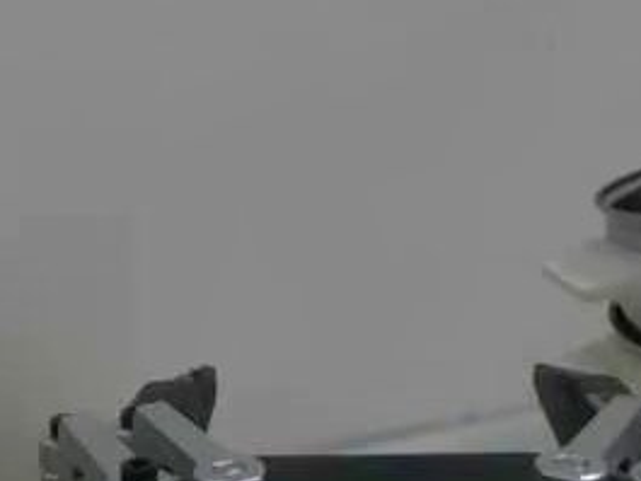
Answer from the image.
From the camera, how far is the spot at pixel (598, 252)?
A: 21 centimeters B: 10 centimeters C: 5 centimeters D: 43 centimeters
D
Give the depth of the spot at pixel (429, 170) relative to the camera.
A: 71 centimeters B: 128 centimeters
A
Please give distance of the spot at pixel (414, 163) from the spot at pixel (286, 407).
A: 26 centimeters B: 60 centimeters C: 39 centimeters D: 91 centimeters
A
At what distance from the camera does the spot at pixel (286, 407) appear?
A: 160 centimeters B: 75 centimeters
B
